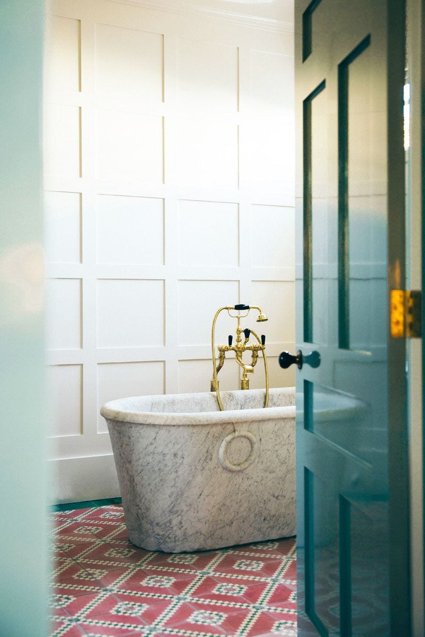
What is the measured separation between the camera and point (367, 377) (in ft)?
4.78

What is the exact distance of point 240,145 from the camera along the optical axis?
4.15m

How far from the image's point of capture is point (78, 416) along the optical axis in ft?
12.3

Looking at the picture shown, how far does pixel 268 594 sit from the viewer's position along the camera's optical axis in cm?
247

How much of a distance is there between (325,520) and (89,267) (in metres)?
2.49

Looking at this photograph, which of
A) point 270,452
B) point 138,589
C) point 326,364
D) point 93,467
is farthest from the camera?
point 93,467

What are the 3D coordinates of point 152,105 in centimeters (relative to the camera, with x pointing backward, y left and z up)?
(-390, 38, 135)

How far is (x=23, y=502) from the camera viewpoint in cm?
105

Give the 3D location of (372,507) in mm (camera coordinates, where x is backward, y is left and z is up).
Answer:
(-1435, -373, -441)

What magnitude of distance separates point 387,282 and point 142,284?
2.66 m

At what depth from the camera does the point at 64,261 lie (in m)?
3.71

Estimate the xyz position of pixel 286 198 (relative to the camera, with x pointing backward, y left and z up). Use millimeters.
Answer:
(-4316, -519, 839)

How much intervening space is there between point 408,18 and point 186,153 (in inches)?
107

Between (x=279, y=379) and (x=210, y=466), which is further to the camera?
(x=279, y=379)

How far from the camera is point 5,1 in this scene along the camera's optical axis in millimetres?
1011

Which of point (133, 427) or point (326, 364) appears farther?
point (133, 427)

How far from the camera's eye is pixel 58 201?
3697 millimetres

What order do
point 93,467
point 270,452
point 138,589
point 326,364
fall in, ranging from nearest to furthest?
point 326,364 < point 138,589 < point 270,452 < point 93,467

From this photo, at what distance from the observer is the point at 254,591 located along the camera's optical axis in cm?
250

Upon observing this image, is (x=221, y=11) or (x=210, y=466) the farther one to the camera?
(x=221, y=11)

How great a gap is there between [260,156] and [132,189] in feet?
3.12

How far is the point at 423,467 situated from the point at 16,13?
3.98ft

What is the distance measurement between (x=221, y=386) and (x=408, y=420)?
2.79 meters
